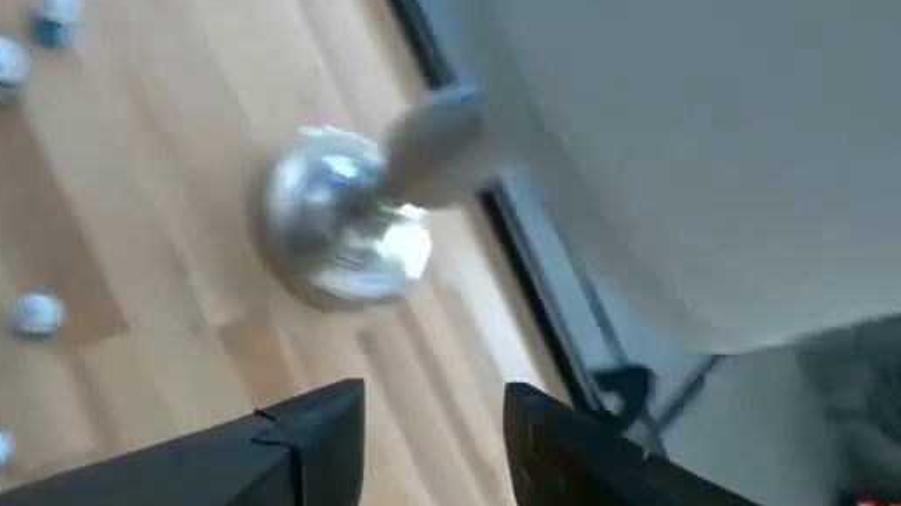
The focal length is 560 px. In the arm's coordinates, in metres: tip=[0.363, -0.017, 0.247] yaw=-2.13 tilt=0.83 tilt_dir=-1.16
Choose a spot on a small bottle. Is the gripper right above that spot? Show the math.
Small bottle: pixel (0, 59)
Where the gripper would land: (169, 449)
Error right in the picture ≈ -0.113 m
Error up in the picture ≈ 0.189 m
Picture right, in the arm's axes = (cos(yaw), sin(yaw)) = (cos(-2.13), sin(-2.13)) = (-0.531, -0.848)
Picture up, in the arm's axes = (-sin(yaw), cos(yaw)) = (0.848, -0.531)
Move = error right * picture right + error up * picture up = -0.113 * (-0.531, -0.848) + 0.189 * (0.848, -0.531) = (0.220, -0.005) m
Goal = tip + move = (0.363, -0.017) + (0.220, -0.005) = (0.583, -0.022) m
Distance to move = sqrt(0.220^2 + (-0.005)^2) = 0.220 m
Lined up (within 0.02 m)? 0.220 >= 0.02, so no
